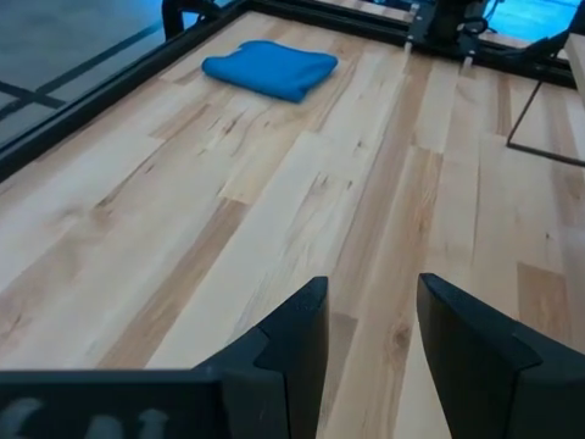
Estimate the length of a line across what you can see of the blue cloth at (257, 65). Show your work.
Actual span ≈ 15.7 cm
Opposite edges: (214, 56), (321, 80)
Span in pixels = sqrt((321 - 214)^2 + (80 - 56)^2) = 110 px
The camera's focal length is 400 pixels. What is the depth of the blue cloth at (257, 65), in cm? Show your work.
Depth = focal length * actual span / span in pixels = 400 * 15.7 / 110 = 57.1 cm
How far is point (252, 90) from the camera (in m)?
0.538
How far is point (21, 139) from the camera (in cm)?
39.3
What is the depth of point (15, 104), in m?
1.789
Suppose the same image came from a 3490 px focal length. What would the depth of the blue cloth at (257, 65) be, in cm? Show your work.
Depth = focal length * actual span / span in pixels = 3490 * 15.7 / 110 = 498.1 cm
